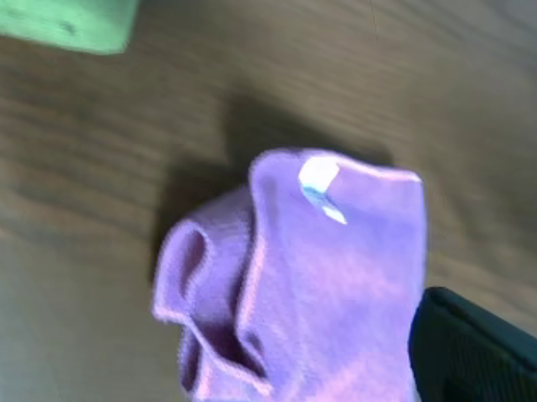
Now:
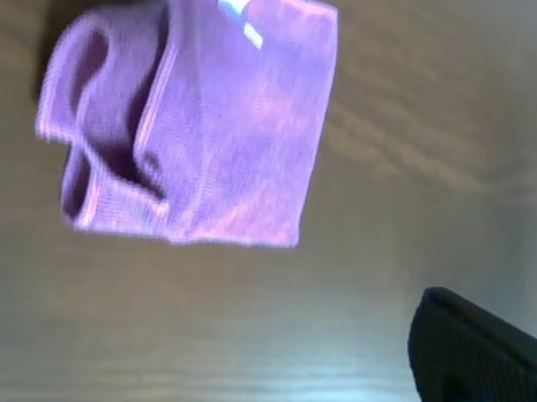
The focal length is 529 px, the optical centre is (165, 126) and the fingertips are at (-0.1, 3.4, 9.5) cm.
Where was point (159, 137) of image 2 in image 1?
[257, 320]
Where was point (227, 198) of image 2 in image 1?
[332, 368]
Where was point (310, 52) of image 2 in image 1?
[397, 217]
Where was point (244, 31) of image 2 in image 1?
[326, 212]
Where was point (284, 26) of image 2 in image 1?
[368, 198]
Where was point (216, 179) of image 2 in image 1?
[318, 351]
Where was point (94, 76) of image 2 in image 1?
[198, 268]
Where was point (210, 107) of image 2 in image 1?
[303, 285]
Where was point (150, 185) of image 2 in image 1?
[252, 365]
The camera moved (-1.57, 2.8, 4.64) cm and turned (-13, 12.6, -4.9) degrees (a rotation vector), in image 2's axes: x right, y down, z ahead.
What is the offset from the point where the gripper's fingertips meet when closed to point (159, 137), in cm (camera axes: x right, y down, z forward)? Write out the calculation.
Same point in image 1: (257, 320)
Lens distortion: small
Corrected for the turn = (257, 320) rotated by (13, -12.6, 4.9) degrees = (127, 192)
Shift in y = 192 - 137 = 55 px
Pixels from centre = 192 - 126 = 66 px
Depth = (focal length * move down - pixels from centre * move ahead) / shift = (529 * 2.8 - 66 * 4.64) / 55 = (1481.2 - 306.24) / 55 = 1174.96 / 55 = 21.4 cm
Right of the camera = (x - centre x) * depth / focal length = (159 - 165) * 21.4 / 529 = -0.2 cm
Down from the camera = (y - centre y) * depth / focal length = (137 - 126) * 21.4 / 529 = 0.4 cm
From the fingertips = (right, down, depth) - fingertips = (-0.2, 0.4, 21.4) - (-0.1, 3.4, 9.5) = (-0.1, -3.0, 11.9) cm
If I closed now, would that point be between the fingertips? no
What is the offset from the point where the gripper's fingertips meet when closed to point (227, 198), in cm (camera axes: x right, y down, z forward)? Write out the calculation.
Same point in image 1: (332, 368)
Lens distortion: small
Corrected for the turn = (332, 368) rotated by (13, -12.6, 4.9) degrees = (189, 235)
Shift in x = 189 - 227 = -38 px
Pixels from centre = 189 - 165 = 24 px
Depth = (focal length * move right - pixels from centre * move ahead) / shift = (529 * (-1.57) - 24 * 4.64) / (-38) = (-830.53 - 111.36) / (-38) = -941.89 / (-38) = 24.8 cm
Right of the camera = (x - centre x) * depth / focal length = (227 - 165) * 24.8 / 529 = 2.9 cm
Down from the camera = (y - centre y) * depth / focal length = (198 - 126) * 24.8 / 529 = 3.4 cm
From the fingertips = (right, down, depth) - fingertips = (2.9, 3.4, 24.8) - (-0.1, 3.4, 9.5) = (3.0, 0.0, 15.3) cm
If I closed now, would that point be between the fingertips? no
